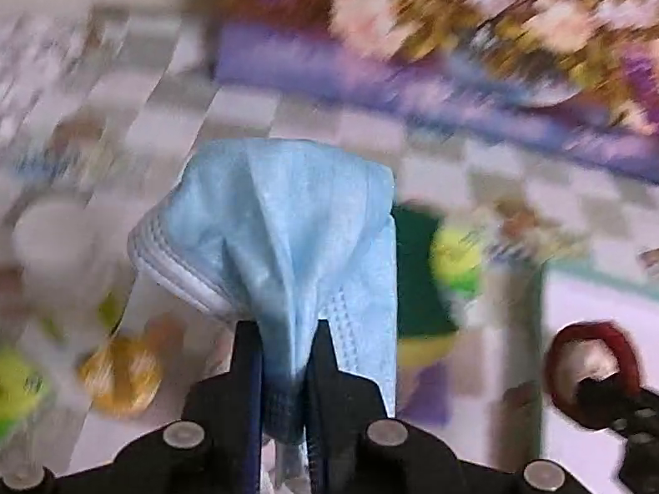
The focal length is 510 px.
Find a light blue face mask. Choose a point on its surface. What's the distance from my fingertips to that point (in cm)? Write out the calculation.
Where the fingertips would meet: at (273, 337), depth ≈ 13.1 cm
Light blue face mask: at (278, 216), depth ≈ 11.7 cm
Ahead = object depth - fingertip depth = 11.7 - 13.1 = -1.4 cm
Right of the fingertips ≈ 0.1 cm
Down from the fingertips ≈ -3.2 cm
Distance = sqrt(ahead^2 + right^2 + down^2) = sqrt((-1.4)^2 + 0.1^2 + (-3.2)^2) = 3.5 cm
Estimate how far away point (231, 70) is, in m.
0.536
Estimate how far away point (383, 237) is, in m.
0.136
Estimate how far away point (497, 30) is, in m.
0.470
